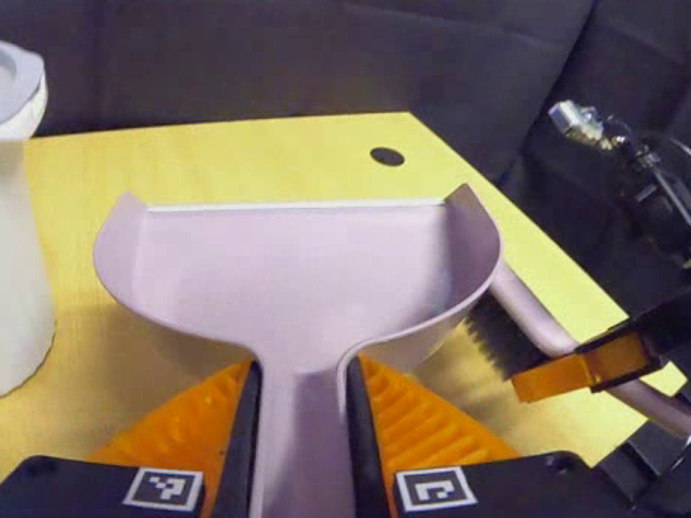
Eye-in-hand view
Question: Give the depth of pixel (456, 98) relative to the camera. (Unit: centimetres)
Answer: About 81.3 centimetres.

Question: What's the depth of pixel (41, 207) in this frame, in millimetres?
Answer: Roughly 467 millimetres from the viewpoint.

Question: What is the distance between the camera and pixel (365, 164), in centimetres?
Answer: 67.1 centimetres.

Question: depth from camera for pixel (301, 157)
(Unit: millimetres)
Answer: Close to 650 millimetres.

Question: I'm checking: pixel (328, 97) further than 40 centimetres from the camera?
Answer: Yes.

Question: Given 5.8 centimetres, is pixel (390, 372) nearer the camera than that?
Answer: No.

